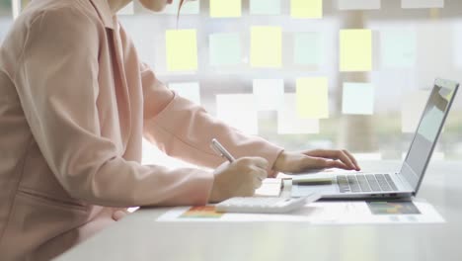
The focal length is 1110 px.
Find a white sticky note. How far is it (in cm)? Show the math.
Pixel: (238, 112)
Edges: (217, 95), (257, 126)
Span in pixels = sqrt((257 - 217)**2 + (126 - 95)**2) = 51 px
Physical span ~ 10.0 cm
Depth = focal length * physical span / span in pixels = 1110 * 10.0 / 51 = 217.6 cm
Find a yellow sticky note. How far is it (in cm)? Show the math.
Pixel: (355, 49)
Edges: (355, 29), (355, 70)
Span in pixels = 70 - 29 = 41 px
Physical span ~ 8.1 cm
Depth = focal length * physical span / span in pixels = 1110 * 8.1 / 41 = 219.3 cm
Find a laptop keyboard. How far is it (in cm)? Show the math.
Pixel: (365, 183)
Edges: (337, 183), (394, 183)
Span in pixels = 394 - 337 = 57 px
Physical span ~ 9.1 cm
Depth = focal length * physical span / span in pixels = 1110 * 9.1 / 57 = 177.2 cm
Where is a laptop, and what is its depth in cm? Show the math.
Pixel: (410, 162)
Edges: (293, 196), (457, 87)
Span in pixels = sqrt((457 - 293)**2 + (196 - 87)**2) = 197 px
Physical span ~ 31.0 cm
Depth = focal length * physical span / span in pixels = 1110 * 31.0 / 197 = 174.7 cm
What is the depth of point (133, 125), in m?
1.836
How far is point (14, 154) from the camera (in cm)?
169.2
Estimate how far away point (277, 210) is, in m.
1.565
